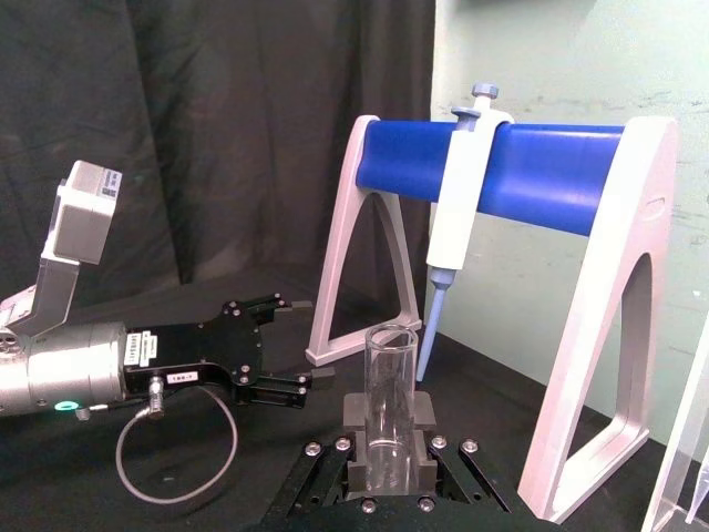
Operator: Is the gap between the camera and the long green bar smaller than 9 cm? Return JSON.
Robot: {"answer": null}
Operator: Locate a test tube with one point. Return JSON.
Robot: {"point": [390, 382]}
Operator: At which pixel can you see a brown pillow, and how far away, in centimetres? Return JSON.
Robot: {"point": null, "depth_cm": null}
